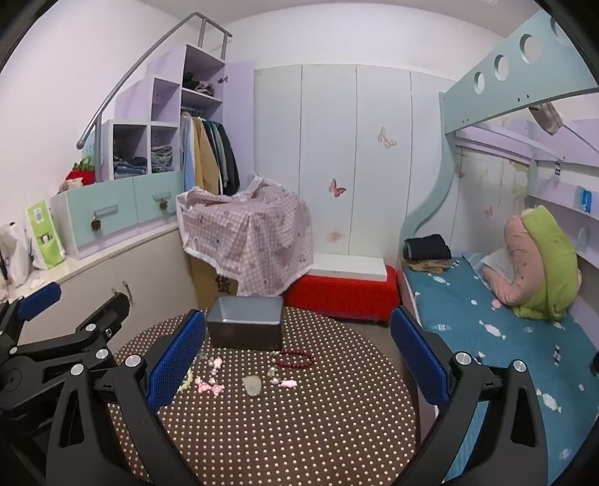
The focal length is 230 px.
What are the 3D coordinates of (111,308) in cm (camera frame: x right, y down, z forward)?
(-12.0, 3.9, 11.2)

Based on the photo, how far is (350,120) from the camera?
4.683 ft

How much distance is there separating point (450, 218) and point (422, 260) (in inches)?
18.14

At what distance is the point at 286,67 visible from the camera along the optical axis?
137.9 cm

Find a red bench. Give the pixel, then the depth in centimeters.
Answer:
[343, 296], 148.4 centimeters

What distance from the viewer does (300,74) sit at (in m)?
1.379

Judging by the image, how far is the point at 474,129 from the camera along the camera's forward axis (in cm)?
111.3

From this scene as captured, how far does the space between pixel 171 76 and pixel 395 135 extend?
61.93 inches

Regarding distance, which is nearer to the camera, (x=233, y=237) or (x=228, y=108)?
(x=233, y=237)

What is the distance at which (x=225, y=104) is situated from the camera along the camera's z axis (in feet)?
4.948

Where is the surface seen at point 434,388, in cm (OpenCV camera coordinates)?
(5.1, 5.2, 6.2)

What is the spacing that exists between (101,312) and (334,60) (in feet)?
6.269

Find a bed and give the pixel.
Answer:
[497,317]

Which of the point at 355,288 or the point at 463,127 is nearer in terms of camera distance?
the point at 463,127

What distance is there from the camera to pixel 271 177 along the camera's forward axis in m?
1.710

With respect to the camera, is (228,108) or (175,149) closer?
(175,149)

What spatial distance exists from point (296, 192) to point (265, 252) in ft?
2.386

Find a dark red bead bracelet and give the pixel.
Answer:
(295, 358)

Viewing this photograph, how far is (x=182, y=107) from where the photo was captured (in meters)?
1.277

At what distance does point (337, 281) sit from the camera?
1468mm
